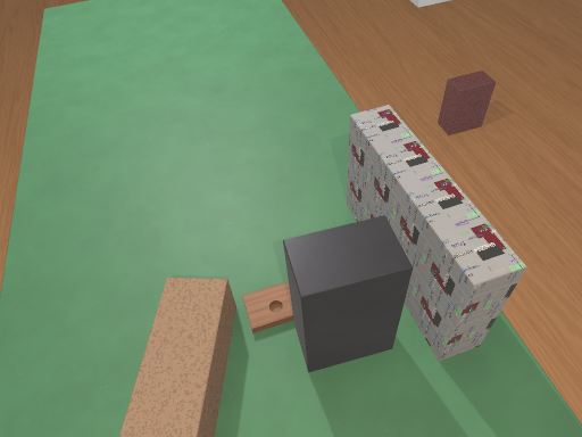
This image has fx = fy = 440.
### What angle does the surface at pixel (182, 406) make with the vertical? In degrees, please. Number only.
90

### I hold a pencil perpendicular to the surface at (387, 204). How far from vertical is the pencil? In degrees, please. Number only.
90

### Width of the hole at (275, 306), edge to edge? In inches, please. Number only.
0.6

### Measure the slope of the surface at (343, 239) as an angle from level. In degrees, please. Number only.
0

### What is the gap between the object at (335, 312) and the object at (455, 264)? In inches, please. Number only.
1.3

